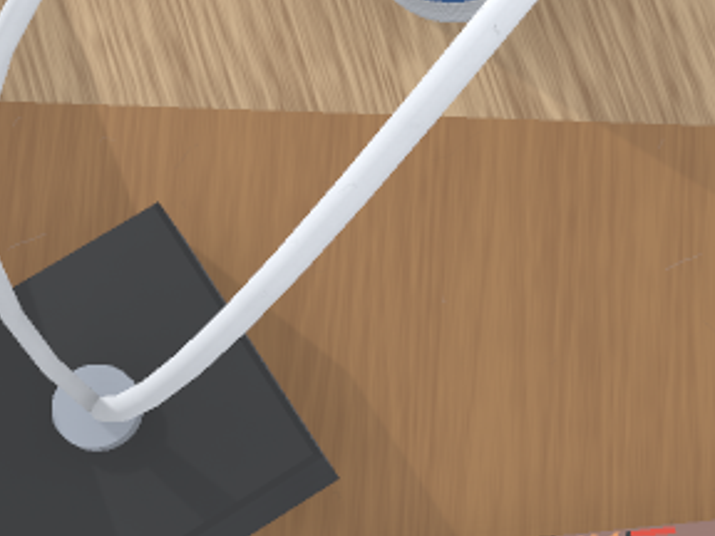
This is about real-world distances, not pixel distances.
What is the distance between the spot at pixel [58, 378] and the spot at pixel [33, 234], measured point to point? No need to be exact.
They're about 108 mm apart.
What is the distance between the spot at pixel [70, 276] and the spot at pixel [641, 370], measured point to point? No need to be exact.
They're about 183 mm apart.
What is the distance between the spot at pixel [202, 492] and the spot at pixel [266, 383], measured point to point? No need to be exact.
They're about 38 mm apart.
Say the depth of the spot at pixel [202, 492]. No need to be exact.
Approximately 509 mm.
Along the viewing direction, how far away is the spot at pixel [641, 370]? No need to be exact.
Its depth is about 542 mm.
